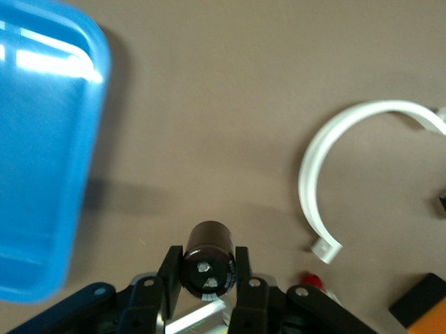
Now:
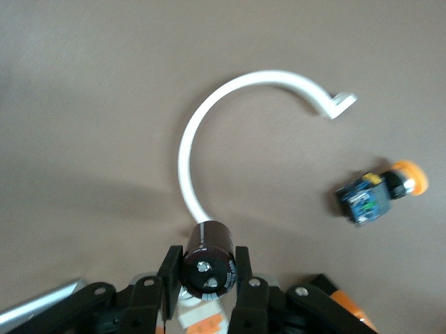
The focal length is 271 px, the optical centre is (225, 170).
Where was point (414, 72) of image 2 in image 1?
out of view
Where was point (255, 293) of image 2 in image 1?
on the gripper
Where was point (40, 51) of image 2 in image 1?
[184, 110]
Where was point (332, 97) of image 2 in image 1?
[435, 112]
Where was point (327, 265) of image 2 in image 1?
[435, 264]
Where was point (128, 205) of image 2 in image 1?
[259, 228]
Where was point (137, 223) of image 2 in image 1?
[267, 242]
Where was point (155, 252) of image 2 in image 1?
[282, 265]
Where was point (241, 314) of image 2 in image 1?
on the gripper
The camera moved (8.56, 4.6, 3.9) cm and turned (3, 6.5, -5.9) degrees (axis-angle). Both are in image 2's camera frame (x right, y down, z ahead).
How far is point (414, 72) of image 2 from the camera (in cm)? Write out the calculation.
Same point in image 1: out of view, so can't triangulate
Estimated depth: about 27.2 cm
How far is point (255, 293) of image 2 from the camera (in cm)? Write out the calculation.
Same point in image 1: it moves with the camera, so can't triangulate
Estimated depth: about 11.0 cm
